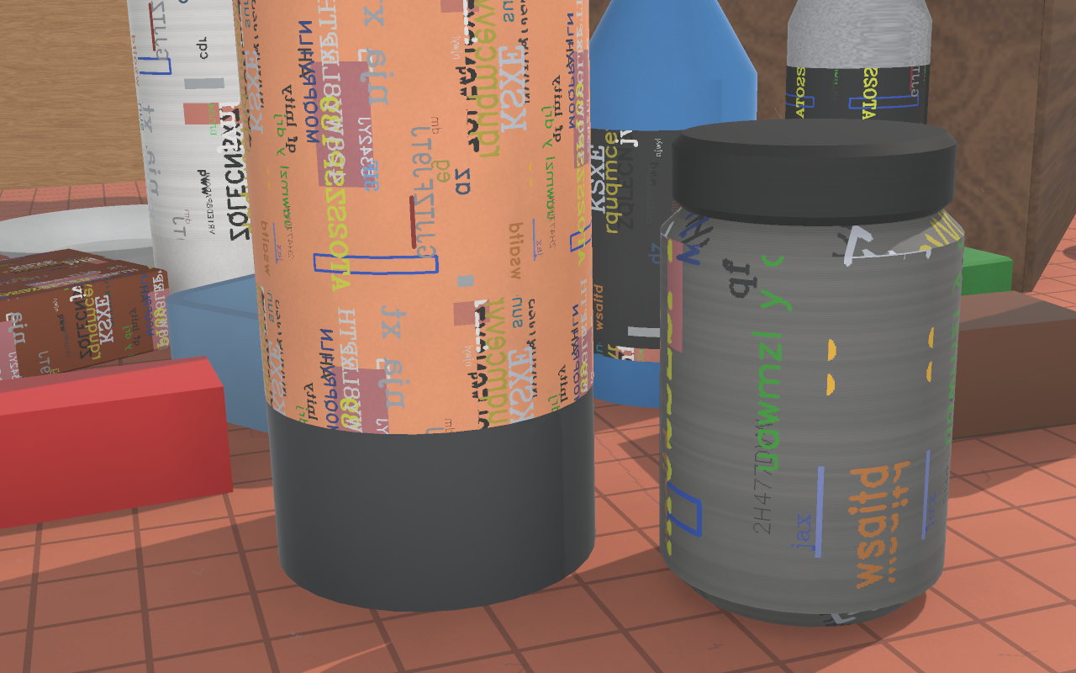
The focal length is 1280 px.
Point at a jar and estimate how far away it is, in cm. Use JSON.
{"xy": [809, 365], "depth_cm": 24.1}
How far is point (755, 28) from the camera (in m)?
0.56
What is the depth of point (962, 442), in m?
0.36
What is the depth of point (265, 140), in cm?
25.9
